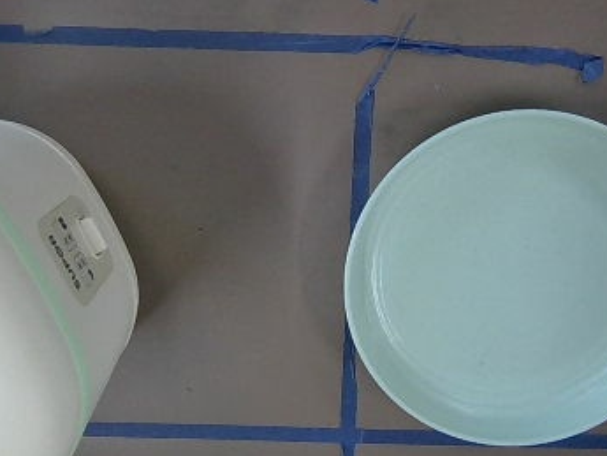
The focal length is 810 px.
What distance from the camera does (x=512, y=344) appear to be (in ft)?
1.588

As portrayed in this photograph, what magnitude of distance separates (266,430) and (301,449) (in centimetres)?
2.5

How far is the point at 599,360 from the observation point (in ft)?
1.585

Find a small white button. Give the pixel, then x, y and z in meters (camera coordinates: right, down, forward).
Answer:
(88,236), at (-0.104, 0.004, 0.398)

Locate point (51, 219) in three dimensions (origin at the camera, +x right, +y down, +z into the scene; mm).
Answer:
(-113, -4, 369)

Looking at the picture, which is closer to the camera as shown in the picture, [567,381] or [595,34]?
[595,34]

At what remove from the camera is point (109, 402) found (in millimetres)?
510

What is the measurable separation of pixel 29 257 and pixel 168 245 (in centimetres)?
15.8

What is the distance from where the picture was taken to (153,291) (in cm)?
49.0

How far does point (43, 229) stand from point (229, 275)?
0.151 metres

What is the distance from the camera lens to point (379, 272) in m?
0.466

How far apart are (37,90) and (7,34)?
34 mm

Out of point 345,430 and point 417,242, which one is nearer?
point 417,242

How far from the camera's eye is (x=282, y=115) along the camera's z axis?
460 millimetres

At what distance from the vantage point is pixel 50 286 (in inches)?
13.17

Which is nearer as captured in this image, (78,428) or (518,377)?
(78,428)

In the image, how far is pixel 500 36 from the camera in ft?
1.460

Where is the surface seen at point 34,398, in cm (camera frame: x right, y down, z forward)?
(-10.2, 6.4, 31.5)
